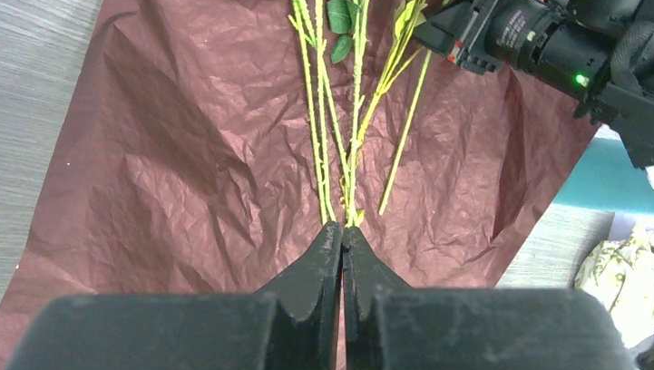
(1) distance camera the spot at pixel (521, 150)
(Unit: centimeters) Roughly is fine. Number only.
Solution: 47
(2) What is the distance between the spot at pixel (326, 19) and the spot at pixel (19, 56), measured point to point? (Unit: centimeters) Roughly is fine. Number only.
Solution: 25
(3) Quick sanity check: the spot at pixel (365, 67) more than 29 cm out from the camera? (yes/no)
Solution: yes
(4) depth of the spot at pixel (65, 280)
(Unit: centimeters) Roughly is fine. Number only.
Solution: 22
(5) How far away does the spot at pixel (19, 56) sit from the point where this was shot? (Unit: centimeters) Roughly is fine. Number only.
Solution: 29
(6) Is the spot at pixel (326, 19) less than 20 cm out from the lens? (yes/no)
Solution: no
